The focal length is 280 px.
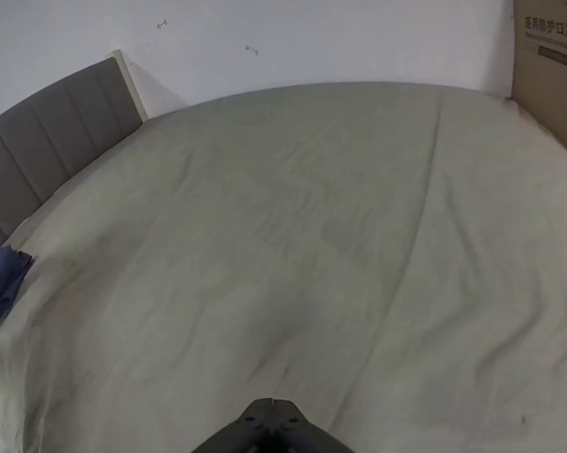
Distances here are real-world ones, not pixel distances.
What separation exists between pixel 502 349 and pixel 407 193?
217 millimetres

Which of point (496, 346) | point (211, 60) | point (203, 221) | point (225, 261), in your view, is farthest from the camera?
point (211, 60)

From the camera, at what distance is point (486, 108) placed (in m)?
0.62

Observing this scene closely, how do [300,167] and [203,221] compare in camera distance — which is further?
[300,167]

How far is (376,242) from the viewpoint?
0.908 ft

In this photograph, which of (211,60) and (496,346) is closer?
(496,346)

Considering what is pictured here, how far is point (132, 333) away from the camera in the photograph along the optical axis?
24.2cm

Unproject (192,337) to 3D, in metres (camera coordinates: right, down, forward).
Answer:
(-0.082, 0.097, 0.227)

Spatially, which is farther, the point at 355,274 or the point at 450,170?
the point at 450,170

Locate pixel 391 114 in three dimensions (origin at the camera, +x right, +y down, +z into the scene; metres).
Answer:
(0.237, -0.255, 0.578)

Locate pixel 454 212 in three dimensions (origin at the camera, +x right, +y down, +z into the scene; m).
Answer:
(0.199, -0.025, 0.295)

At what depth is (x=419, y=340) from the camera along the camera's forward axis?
0.19m

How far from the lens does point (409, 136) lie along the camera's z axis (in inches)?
18.68

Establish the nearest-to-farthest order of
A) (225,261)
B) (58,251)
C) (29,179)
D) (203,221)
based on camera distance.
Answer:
(225,261) → (203,221) → (58,251) → (29,179)

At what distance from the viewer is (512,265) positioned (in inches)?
8.79

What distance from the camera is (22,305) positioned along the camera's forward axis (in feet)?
1.06

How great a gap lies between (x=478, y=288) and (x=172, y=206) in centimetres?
41.4

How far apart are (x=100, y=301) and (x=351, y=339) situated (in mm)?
291

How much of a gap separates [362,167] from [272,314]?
264mm

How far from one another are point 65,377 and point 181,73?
120.8cm

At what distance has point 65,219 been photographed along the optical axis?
52.9 centimetres

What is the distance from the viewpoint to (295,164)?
0.44 m

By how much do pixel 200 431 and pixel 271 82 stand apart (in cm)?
112.2
